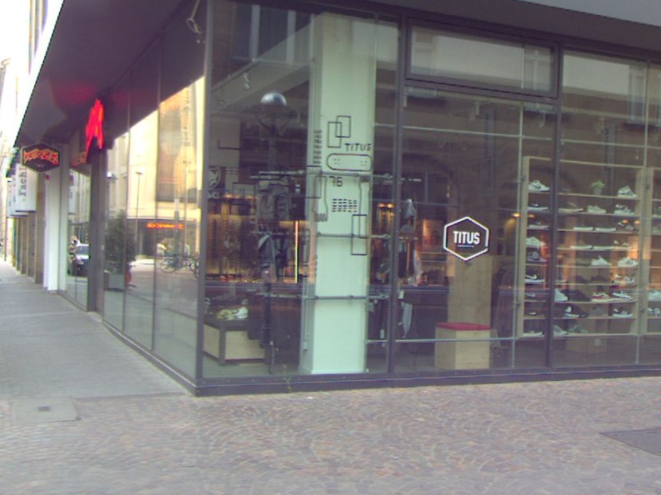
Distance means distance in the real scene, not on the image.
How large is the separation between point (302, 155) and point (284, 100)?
15.9ft

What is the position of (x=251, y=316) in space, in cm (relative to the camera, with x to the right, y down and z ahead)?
(-89, 73, 871)

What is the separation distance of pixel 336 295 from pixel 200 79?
8.50 ft

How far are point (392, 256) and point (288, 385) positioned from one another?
2008 millimetres

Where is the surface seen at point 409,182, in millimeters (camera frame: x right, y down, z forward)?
(2329, -1878, 23561)

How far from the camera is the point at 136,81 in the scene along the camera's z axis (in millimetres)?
12748

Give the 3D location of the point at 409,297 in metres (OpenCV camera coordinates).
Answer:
(1.02, 0.62, 10.17)

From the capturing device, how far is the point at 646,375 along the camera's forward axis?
363 inches

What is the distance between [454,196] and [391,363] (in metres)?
12.7

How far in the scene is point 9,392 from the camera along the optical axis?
6.99 metres

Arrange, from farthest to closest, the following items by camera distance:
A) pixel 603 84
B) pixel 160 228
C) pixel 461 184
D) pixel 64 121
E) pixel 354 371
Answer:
1. pixel 461 184
2. pixel 64 121
3. pixel 603 84
4. pixel 160 228
5. pixel 354 371

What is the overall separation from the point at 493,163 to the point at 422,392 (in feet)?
36.0

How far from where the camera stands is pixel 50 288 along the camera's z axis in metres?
20.2

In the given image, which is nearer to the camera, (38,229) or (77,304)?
(77,304)

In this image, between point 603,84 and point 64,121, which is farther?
point 64,121

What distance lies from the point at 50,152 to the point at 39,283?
4251mm

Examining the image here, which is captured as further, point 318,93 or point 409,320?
point 409,320

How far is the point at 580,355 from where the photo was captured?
31.2 ft

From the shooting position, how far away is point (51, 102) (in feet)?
49.4

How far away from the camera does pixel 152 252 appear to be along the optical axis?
9143mm

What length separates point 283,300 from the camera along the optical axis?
365 inches

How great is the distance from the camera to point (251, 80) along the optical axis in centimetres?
1030

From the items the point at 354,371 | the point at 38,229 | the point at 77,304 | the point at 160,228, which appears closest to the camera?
the point at 354,371
